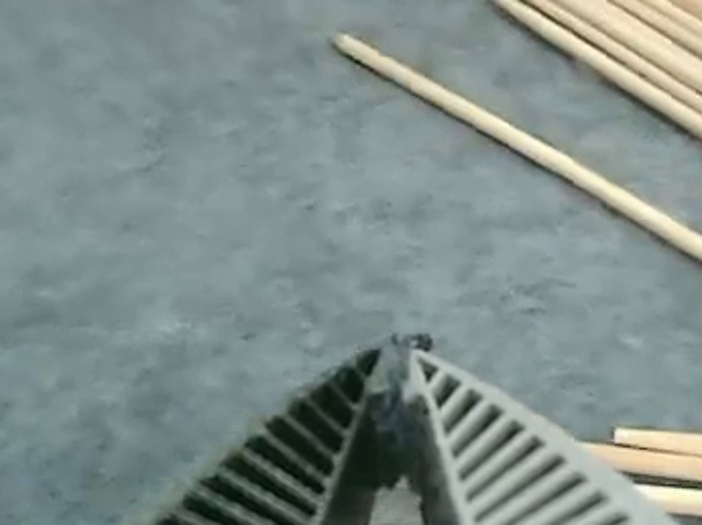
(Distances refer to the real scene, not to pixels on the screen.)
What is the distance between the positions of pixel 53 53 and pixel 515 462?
0.28 metres

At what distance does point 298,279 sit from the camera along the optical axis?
0.27 m

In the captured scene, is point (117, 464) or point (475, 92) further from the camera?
point (475, 92)

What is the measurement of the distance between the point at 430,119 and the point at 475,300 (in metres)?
0.07

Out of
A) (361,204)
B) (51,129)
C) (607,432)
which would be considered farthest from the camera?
(51,129)

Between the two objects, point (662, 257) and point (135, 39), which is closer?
point (662, 257)

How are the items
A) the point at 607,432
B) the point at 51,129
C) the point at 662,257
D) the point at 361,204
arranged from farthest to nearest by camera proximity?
1. the point at 51,129
2. the point at 361,204
3. the point at 662,257
4. the point at 607,432

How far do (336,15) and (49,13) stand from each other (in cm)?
11.1

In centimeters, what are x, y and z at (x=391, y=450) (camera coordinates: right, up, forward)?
(0.6, -2.5, 12.5)

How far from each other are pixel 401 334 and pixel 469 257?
0.099 feet

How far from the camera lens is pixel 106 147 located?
310 mm

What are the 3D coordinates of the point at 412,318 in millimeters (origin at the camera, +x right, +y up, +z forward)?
(17, -15, 251)

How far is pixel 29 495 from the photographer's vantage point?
0.801ft

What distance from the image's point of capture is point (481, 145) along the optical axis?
280 mm

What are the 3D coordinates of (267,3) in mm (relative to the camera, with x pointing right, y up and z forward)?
(-30, 95, 337)

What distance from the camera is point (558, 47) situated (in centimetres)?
29.8

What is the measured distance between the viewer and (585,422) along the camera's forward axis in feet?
0.74

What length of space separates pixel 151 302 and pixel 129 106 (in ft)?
0.27

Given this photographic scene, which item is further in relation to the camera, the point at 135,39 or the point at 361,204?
the point at 135,39

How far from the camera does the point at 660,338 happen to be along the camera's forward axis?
0.23m

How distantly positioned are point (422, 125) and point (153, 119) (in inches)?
3.60

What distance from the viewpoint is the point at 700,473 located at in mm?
209

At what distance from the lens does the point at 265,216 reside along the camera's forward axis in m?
0.28
